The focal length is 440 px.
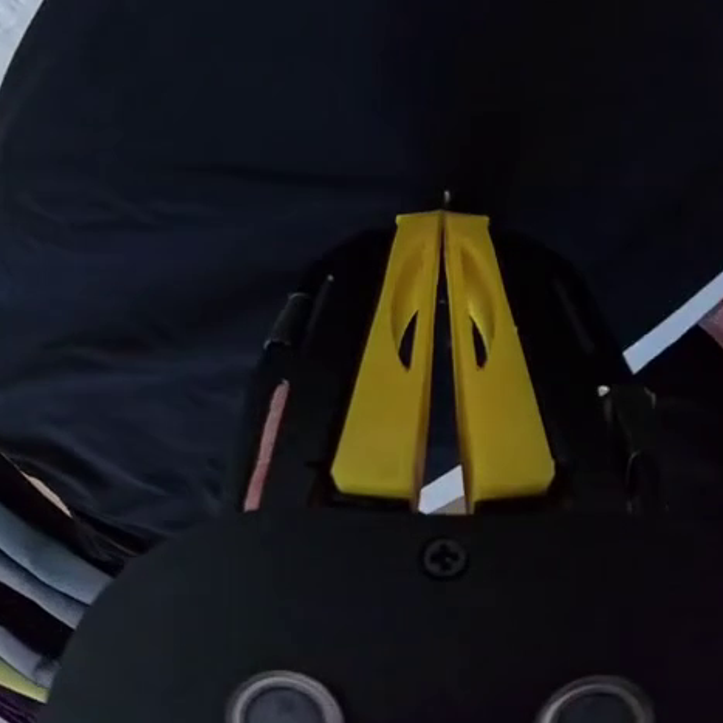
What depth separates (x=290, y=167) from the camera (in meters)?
0.163

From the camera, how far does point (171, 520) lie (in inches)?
14.37

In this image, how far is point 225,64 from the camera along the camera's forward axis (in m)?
0.138

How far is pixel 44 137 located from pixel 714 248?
33.8 centimetres

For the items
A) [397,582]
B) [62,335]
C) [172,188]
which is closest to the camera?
[397,582]

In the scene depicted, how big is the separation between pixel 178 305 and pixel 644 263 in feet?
0.758

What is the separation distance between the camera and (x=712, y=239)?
163mm

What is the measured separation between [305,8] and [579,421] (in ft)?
0.520

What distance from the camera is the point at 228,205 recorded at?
0.580ft

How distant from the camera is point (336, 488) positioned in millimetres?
74

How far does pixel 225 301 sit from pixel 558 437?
17.5 cm

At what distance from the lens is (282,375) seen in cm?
8.5

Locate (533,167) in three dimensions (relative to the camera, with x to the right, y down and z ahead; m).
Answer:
(0.068, -0.074, 0.151)

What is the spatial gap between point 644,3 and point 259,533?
0.201m

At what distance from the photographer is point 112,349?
0.799ft

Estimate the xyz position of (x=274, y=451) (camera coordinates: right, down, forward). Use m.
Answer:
(-0.015, 0.016, 0.076)

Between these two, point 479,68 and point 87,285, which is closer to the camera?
point 479,68

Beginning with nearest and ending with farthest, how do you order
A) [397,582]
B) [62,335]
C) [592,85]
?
[397,582]
[592,85]
[62,335]

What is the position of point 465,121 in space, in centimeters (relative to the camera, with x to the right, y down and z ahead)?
(3.8, -8.9, 14.3)

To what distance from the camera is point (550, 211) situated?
0.161 meters

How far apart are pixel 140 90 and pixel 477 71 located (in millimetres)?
140

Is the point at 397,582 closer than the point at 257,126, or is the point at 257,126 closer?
the point at 397,582
